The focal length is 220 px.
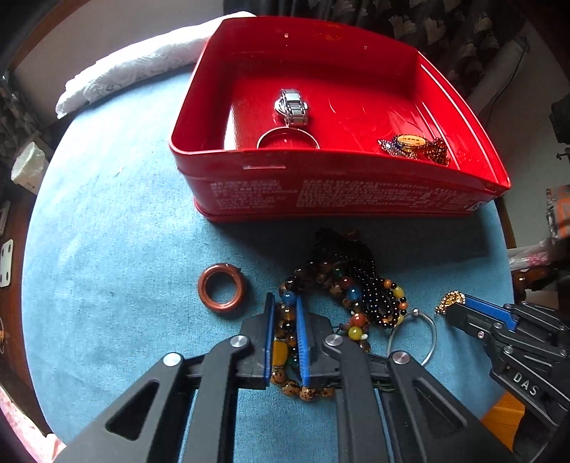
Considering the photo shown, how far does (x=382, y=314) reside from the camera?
120 mm

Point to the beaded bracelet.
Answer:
[281, 351]

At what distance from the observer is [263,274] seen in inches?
5.29

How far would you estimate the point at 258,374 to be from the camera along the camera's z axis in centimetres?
6.5

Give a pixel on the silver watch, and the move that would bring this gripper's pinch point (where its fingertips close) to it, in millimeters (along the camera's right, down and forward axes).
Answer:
[294, 107], offset (8, -148, 28)

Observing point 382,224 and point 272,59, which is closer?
point 382,224

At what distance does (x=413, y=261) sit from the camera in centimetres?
14.7

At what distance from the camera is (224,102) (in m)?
0.174

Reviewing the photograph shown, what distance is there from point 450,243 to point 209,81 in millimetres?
247

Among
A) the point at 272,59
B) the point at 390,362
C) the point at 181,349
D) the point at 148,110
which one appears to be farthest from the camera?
the point at 272,59

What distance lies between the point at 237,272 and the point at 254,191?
0.158 ft

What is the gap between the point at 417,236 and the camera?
0.154m

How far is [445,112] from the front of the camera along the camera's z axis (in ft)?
0.557

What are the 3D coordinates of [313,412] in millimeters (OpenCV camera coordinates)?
(18, 110, 109)

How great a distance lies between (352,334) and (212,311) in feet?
0.278

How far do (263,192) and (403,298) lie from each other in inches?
4.09

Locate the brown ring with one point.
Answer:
(222, 289)

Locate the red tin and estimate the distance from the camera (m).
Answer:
(338,192), 0.114 m

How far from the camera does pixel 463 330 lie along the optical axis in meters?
0.112

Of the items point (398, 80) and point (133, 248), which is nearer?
point (133, 248)

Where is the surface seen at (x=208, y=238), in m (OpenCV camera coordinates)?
(-0.050, -0.003, 0.137)
